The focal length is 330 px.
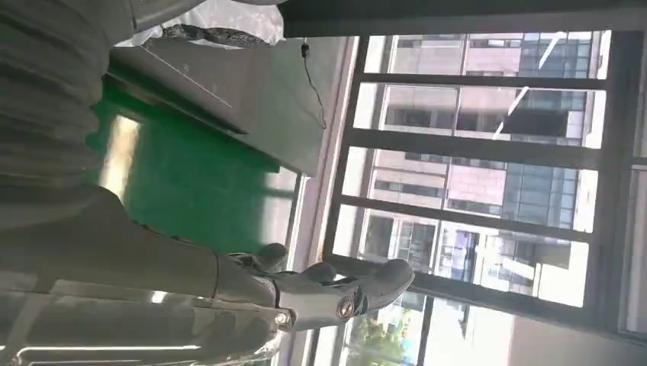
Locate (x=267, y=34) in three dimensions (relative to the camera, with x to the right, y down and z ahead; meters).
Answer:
(-0.057, -0.153, 0.334)

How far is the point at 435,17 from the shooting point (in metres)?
0.38

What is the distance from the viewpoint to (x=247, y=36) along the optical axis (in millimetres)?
325

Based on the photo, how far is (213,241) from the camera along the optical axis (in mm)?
561

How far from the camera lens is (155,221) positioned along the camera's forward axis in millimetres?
437

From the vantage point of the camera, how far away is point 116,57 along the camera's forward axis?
291 millimetres

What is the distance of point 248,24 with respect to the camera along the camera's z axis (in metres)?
0.31

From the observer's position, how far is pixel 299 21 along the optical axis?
0.44m

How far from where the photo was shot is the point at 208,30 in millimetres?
294

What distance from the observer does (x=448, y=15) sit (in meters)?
0.37
